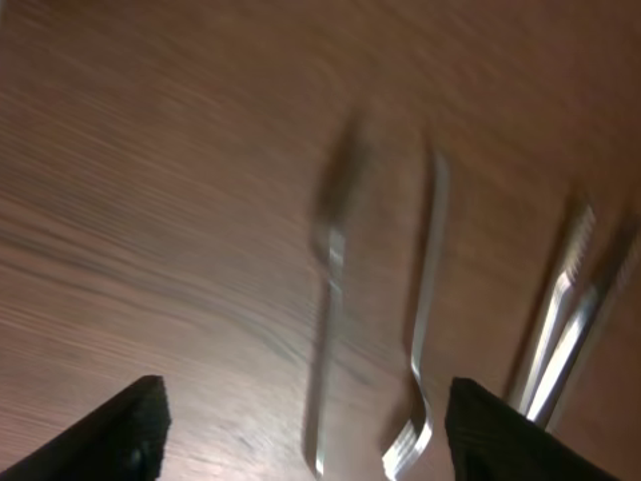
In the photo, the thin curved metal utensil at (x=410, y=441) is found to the right of the gripper.
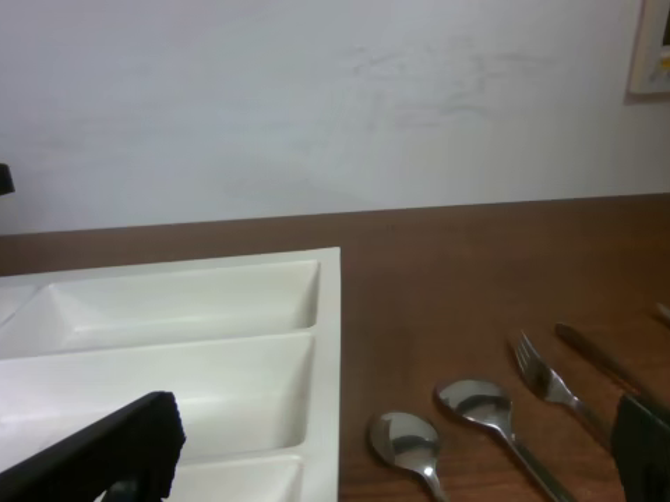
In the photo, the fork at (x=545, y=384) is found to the right of the gripper.
